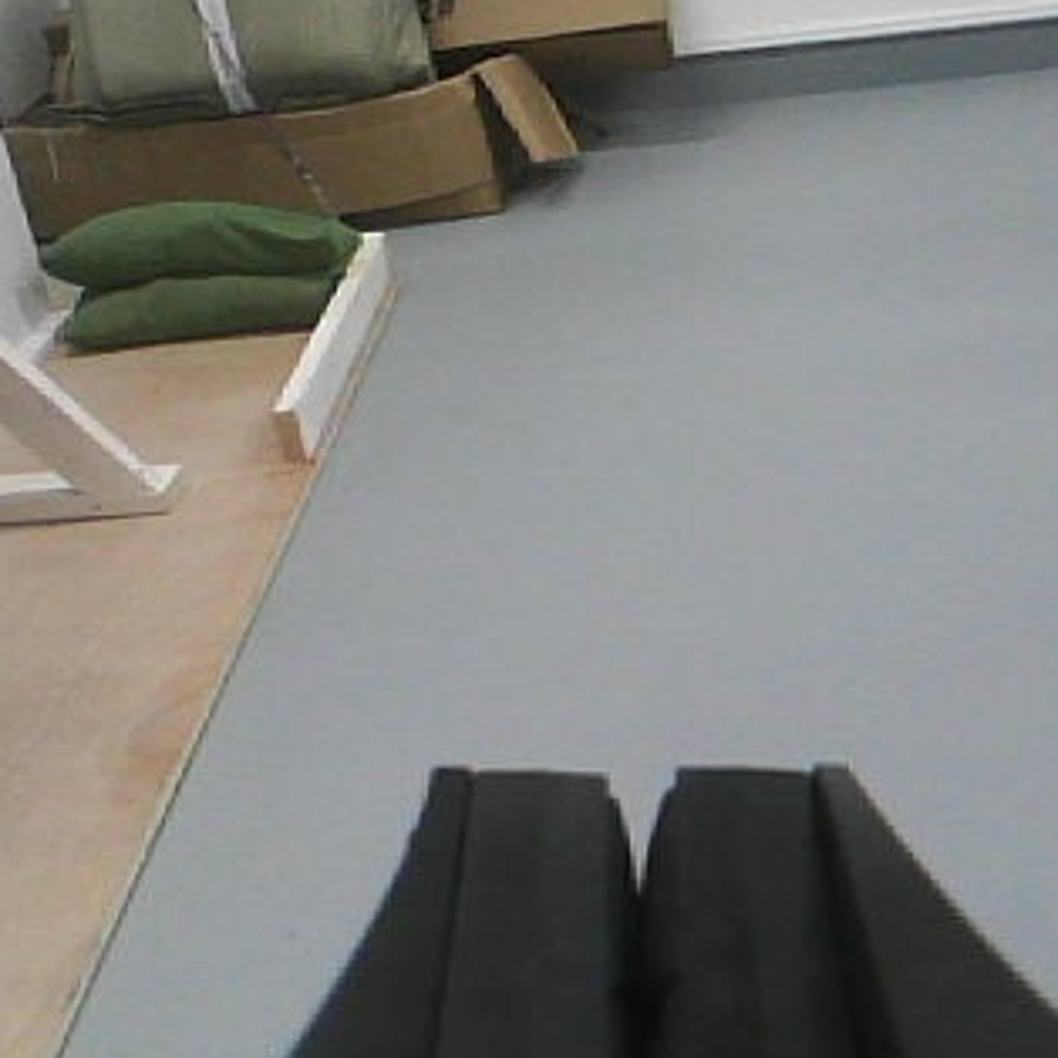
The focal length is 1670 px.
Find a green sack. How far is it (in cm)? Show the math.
Position in the image: (187, 234)
Endpoints: (41, 251), (354, 232)
Size in pixels = √((354 - 41)² + (251 - 232)²) = 314 px
Actual size ≈ 48.0 cm
Depth = focal length · actual size / size in pixels = 1670 · 48.0 / 314 = 255.3 cm
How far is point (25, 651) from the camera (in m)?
1.860
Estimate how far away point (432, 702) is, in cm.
171.1
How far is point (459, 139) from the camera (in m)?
2.959
